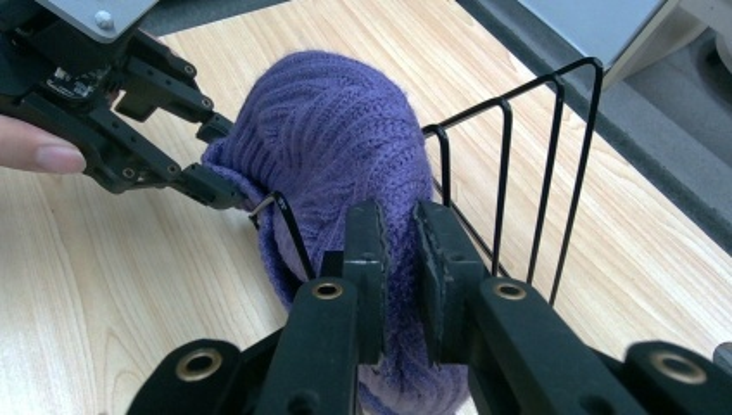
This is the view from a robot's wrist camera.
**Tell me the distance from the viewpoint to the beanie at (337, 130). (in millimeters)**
137

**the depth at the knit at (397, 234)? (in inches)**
4.1

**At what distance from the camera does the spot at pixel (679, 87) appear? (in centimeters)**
133.9

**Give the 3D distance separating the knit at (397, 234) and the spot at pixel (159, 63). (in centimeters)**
19.6

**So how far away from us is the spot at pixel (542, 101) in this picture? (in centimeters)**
40.6

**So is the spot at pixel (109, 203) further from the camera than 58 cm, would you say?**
No

